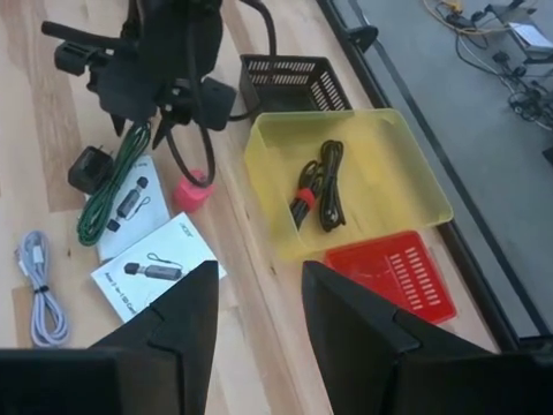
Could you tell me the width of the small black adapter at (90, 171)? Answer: 3.3 cm.
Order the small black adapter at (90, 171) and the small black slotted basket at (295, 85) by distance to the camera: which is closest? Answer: The small black adapter.
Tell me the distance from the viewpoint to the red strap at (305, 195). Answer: 48.2 cm.
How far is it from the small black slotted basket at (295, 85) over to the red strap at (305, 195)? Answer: 21.8 cm.
